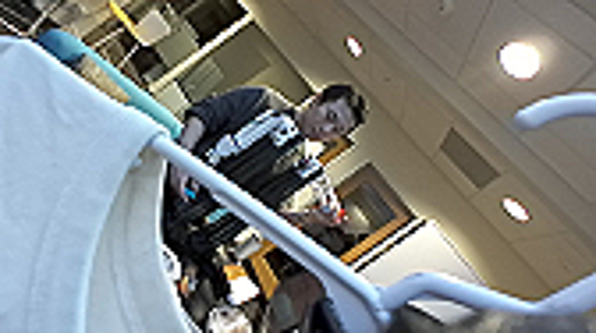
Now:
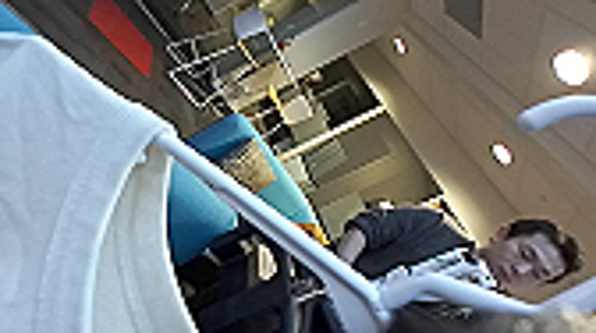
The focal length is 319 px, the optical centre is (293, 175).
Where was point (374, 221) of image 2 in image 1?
[207, 107]
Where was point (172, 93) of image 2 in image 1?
out of view
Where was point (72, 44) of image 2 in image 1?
out of view
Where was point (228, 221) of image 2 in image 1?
hidden
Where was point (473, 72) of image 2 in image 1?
out of view
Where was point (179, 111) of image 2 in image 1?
out of view
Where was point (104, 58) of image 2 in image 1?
out of view
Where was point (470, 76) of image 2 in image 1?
out of view
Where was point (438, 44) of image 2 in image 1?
out of view
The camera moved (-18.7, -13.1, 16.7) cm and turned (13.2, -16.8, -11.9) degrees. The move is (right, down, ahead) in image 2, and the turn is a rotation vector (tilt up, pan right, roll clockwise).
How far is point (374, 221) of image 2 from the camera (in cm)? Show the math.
Same point in image 1: (207, 107)
Lens distortion: small
Corrected for the turn = (207, 107) rotated by (-13.2, 16.8, 11.9) degrees = (311, 177)
Parallax in x = 311 − 374 = -63 px
Pixels from centre = 311 − 293 = 18 px
Depth = (focal length × move right − pixels from centre × move ahead) / parallax = (319 × (-18.7) − 18 × 16.7) / (-63) = (-5965.3 − 300.6) / (-63) = -6265.9 / (-63) = 99.5 cm
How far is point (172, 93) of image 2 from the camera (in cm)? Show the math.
Same point in image 1: out of view, so can't triangulate
Estimated depth ≈ 284.6 cm
